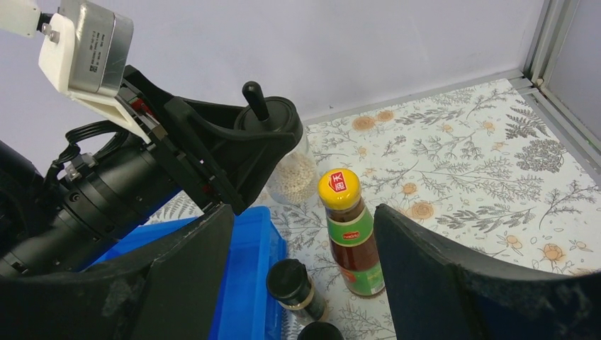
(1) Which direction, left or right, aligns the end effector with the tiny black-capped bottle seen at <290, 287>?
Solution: Left
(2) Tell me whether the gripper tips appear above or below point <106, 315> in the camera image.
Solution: Above
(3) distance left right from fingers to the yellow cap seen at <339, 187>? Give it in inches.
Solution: 1.1 inches right
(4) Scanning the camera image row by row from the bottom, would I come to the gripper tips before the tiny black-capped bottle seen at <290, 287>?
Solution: No
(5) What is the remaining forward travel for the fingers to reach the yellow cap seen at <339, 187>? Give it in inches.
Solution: 2.3 inches
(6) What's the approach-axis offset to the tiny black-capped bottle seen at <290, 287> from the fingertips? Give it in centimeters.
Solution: 1.8 centimeters
